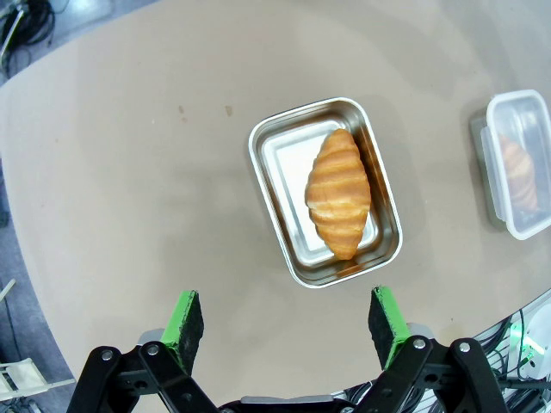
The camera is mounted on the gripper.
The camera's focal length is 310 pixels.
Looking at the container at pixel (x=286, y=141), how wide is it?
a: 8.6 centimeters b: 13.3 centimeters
b

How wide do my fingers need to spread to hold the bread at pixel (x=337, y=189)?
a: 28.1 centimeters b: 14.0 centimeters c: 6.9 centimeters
c

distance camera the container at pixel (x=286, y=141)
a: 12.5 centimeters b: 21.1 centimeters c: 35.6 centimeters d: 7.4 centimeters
c

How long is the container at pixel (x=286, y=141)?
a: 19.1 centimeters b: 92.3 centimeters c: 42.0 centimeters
a

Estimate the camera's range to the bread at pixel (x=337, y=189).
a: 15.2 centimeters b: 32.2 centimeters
b

